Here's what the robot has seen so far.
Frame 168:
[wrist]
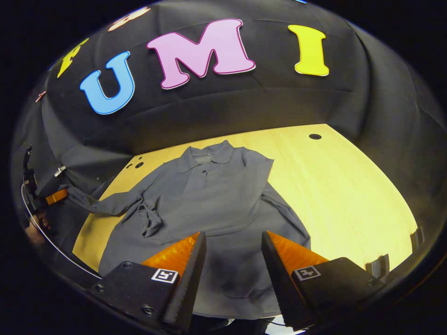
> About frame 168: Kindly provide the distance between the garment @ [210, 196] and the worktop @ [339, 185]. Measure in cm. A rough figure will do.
~35 centimetres
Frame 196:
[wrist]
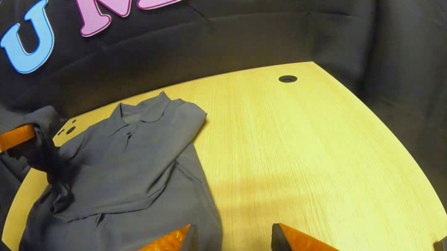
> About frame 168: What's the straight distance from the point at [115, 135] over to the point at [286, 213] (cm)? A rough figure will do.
~79 centimetres
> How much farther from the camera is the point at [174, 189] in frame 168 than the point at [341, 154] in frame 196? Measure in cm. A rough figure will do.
17 centimetres
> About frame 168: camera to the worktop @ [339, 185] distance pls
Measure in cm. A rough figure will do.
~30 centimetres
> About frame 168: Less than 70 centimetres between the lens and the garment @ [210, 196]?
yes
